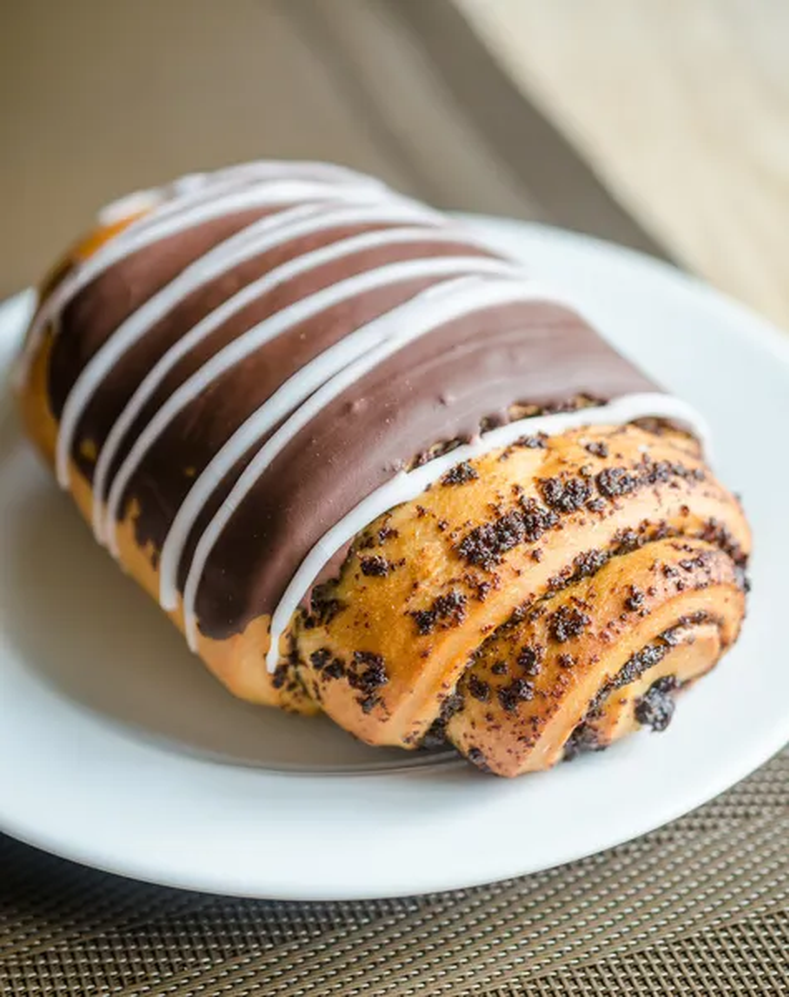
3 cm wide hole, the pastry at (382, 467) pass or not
nope
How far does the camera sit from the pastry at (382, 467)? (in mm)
about 290 mm
